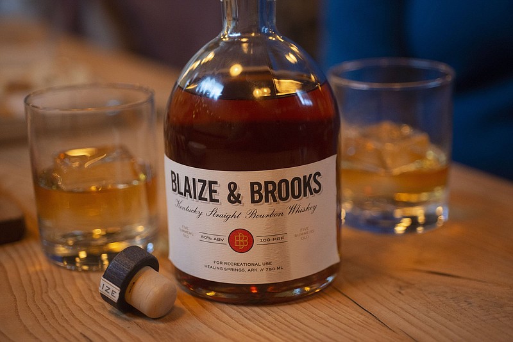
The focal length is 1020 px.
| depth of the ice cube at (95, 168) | 60.6 cm. |
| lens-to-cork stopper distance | 54.0 cm. |
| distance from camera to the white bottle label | 53.5 cm. |
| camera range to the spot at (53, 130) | 61.1 cm. |
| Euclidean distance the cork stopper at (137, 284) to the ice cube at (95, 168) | 9.6 cm. |
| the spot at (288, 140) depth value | 53.2 cm. |
